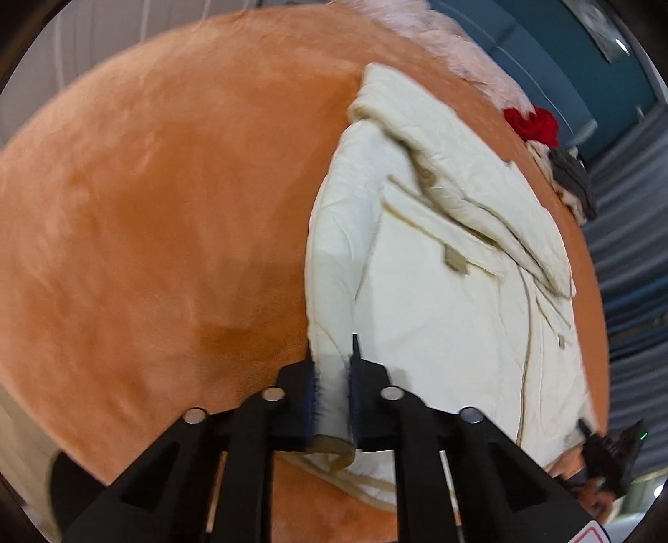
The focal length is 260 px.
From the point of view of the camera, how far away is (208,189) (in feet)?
0.492

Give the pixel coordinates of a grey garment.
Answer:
(574, 184)

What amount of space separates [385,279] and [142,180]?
0.182m

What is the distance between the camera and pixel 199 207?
0.144 meters

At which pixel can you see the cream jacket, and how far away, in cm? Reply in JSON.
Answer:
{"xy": [439, 272], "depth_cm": 19.5}

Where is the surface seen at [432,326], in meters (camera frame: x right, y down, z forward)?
(0.069, 0.031, 0.175)

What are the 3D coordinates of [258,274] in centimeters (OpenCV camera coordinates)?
(-4.5, -0.4, 14.8)

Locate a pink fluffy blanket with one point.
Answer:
(451, 46)

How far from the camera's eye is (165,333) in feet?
0.368

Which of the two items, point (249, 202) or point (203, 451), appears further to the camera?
point (249, 202)

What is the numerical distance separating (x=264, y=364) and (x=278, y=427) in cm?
7.0

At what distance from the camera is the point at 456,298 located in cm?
19.4

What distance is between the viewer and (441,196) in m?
0.215

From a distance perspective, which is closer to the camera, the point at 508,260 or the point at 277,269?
the point at 277,269

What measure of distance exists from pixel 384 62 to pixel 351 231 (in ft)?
1.771

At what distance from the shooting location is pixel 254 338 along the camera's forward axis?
0.135 metres

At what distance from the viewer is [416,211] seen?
0.673 feet

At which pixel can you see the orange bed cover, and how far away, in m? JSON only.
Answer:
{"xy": [146, 209], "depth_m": 0.126}

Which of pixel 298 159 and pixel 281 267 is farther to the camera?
pixel 298 159

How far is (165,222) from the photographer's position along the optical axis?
13.0 cm

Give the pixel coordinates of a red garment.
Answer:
[532,125]

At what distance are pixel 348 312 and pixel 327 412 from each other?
5.3cm
